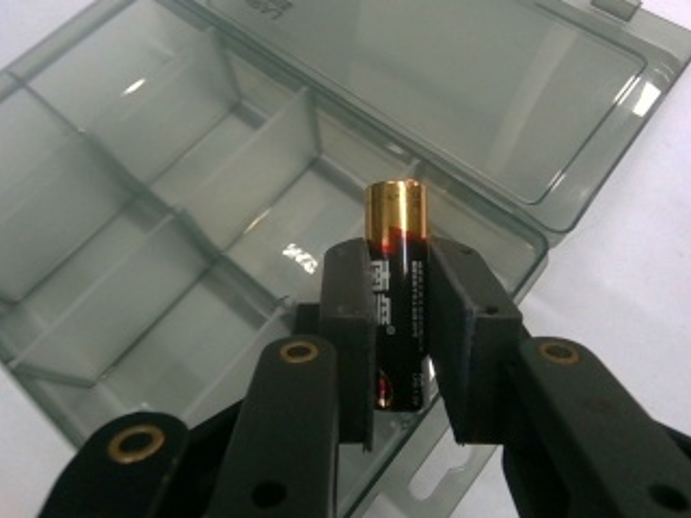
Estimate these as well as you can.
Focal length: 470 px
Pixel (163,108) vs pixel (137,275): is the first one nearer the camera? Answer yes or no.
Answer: No
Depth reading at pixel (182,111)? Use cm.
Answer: Roughly 19.3 cm
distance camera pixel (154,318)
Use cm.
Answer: Roughly 17.6 cm
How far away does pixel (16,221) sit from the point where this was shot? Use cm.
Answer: Roughly 16.4 cm
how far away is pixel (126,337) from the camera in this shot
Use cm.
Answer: Roughly 17.0 cm
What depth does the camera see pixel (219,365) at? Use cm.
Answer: Roughly 17.2 cm
